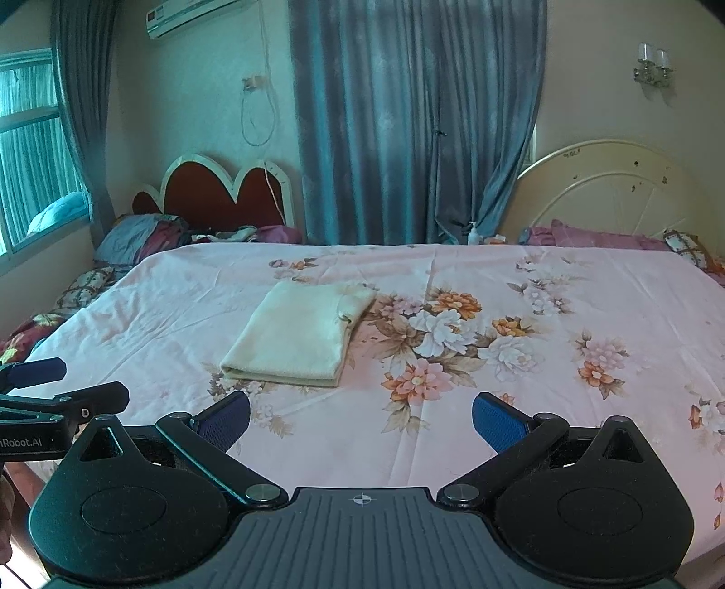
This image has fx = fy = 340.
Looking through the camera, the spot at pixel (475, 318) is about 53.7 centimeters away.
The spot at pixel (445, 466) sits 30.1 centimeters from the camera.
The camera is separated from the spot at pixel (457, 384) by 40.4 centimeters.
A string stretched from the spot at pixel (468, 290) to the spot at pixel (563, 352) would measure 23.6 centimeters.
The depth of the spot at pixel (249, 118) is 169.8 centimeters.
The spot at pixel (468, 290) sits 62.7 centimeters from the camera.
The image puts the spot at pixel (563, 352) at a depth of 44.0 centimeters.
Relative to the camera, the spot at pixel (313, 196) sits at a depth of 186.9 centimeters.
